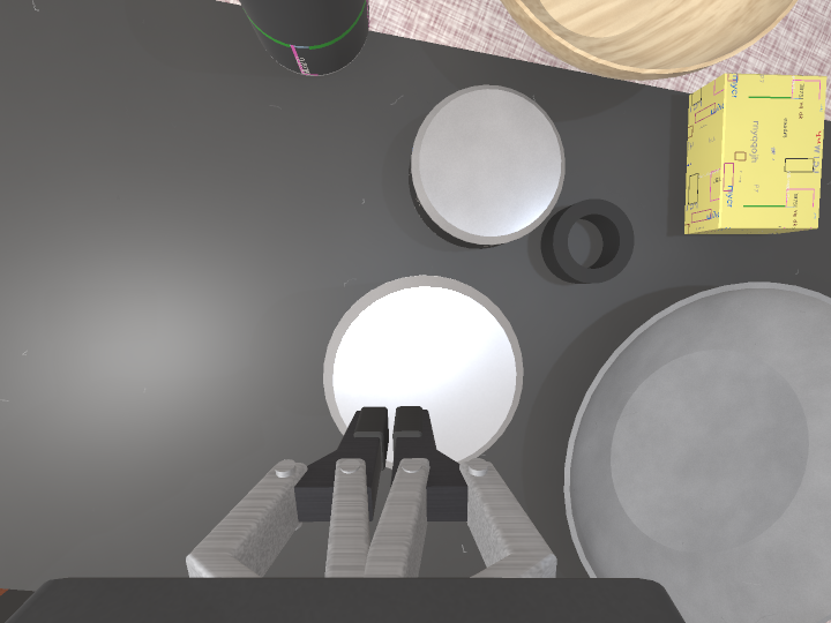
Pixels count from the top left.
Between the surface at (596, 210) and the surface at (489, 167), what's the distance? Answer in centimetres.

7.2 cm

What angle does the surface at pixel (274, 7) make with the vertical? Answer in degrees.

0 degrees

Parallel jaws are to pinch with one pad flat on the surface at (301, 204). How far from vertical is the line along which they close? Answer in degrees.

0 degrees

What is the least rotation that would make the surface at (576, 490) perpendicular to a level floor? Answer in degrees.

48 degrees

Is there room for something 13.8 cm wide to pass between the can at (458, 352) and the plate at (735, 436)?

no

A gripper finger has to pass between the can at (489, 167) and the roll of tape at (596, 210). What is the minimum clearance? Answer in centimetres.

1.0 cm

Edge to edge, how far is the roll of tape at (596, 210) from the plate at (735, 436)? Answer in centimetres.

3.1 cm

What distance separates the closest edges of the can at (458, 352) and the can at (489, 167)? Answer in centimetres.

2.7 cm

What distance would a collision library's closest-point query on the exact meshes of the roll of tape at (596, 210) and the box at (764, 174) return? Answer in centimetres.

4.5 cm

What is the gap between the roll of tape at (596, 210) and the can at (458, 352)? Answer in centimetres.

6.1 cm

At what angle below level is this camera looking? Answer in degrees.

84 degrees

